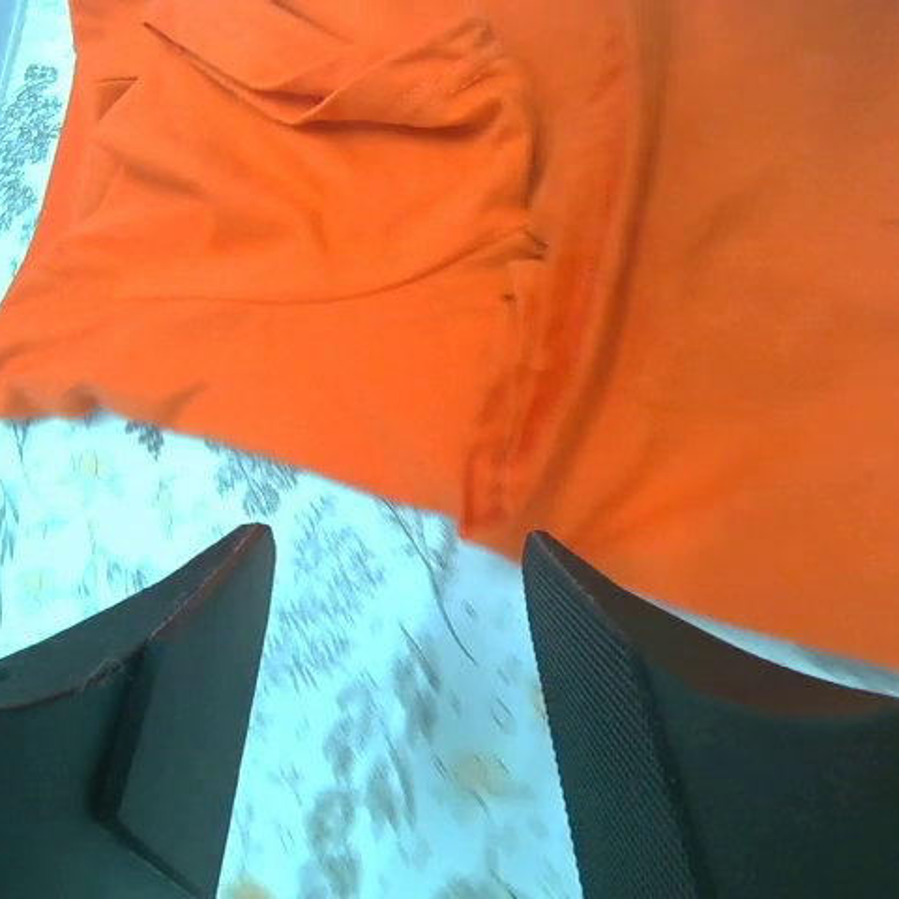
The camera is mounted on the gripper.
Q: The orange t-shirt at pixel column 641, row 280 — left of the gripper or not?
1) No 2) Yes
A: 1
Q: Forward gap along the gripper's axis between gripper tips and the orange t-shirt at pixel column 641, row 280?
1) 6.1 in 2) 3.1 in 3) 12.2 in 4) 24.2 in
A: 2
